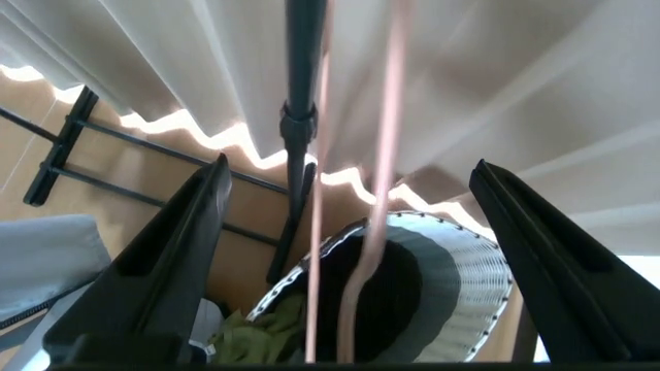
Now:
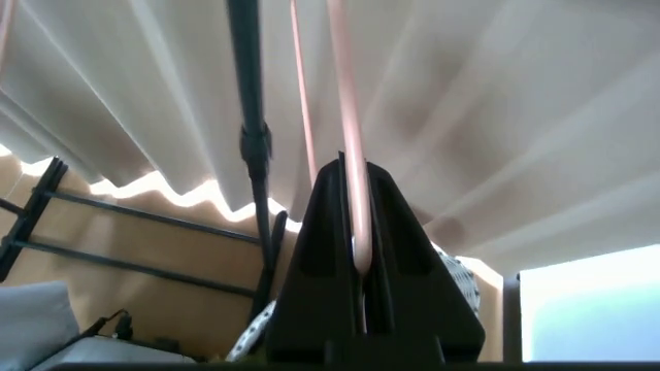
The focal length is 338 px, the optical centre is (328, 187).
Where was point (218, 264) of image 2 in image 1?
[243, 210]
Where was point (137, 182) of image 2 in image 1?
[166, 119]
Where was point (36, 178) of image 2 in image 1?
[69, 106]
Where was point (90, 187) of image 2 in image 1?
[120, 118]
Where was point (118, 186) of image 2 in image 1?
[147, 120]
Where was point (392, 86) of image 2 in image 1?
[462, 47]
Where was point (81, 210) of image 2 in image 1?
[112, 142]
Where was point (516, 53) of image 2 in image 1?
[643, 18]
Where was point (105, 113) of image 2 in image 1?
[131, 47]
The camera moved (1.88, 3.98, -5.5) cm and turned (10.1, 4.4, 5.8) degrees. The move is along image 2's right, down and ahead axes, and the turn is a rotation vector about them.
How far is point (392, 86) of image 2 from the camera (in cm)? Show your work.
Match in image 1: (462, 47)
Lens distortion: small
Without the rotation = (462, 47) rotated by (-10.1, -4.4, -5.8) degrees = (416, 105)
Disparity in x = 416 - 392 = 24 px
Pixels from centre = 416 - 328 = 88 px
Depth = (focal length * move right - pixels from centre * move ahead) / disparity = (338 * 1.88 - 88 * (-5.5)) / 24 = (635.44 - (-484)) / 24 = 1119.44 / 24 = 46.6 cm
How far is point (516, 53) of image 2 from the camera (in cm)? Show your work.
Match in image 1: (643, 18)
Lens distortion: small
Without the rotation = (643, 18) rotated by (-10.1, -4.4, -5.8) degrees = (565, 70)
Disparity in x = 565 - 516 = 49 px
Pixels from centre = 565 - 328 = 237 px
Depth = (focal length * move right - pixels from centre * move ahead) / disparity = (338 * 1.88 - 237 * (-5.5)) / 49 = (635.44 - (-1303.5)) / 49 = 1938.94 / 49 = 39.6 cm
